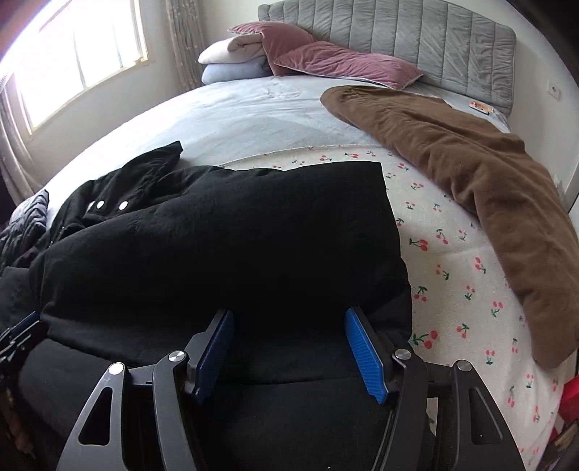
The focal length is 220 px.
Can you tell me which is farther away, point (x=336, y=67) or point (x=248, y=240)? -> point (x=336, y=67)
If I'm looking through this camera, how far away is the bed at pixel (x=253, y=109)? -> 46 cm
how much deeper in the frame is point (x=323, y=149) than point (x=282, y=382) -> 18 cm
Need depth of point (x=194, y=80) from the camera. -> 160 cm
